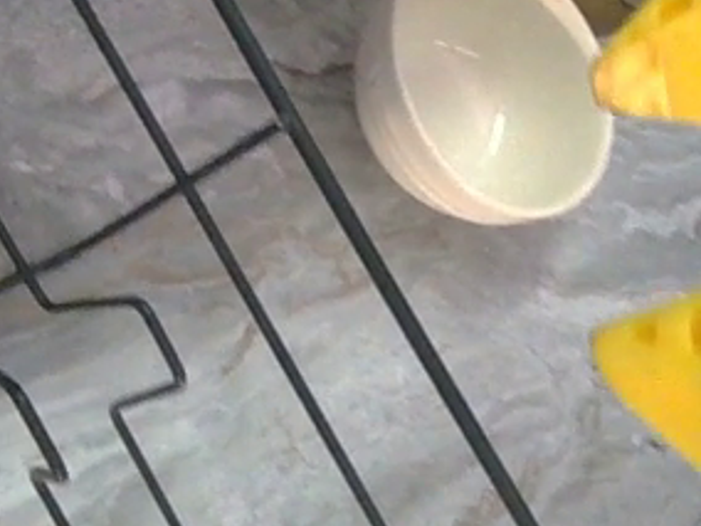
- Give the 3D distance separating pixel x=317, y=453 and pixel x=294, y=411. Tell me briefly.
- That's roughly 1.7 cm.
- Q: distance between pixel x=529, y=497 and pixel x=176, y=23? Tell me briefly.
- That's roughly 24.1 cm.
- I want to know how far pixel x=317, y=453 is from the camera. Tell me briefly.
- It's roughly 36.3 cm from the lens.
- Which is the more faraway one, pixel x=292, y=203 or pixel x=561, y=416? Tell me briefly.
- It's pixel x=561, y=416.
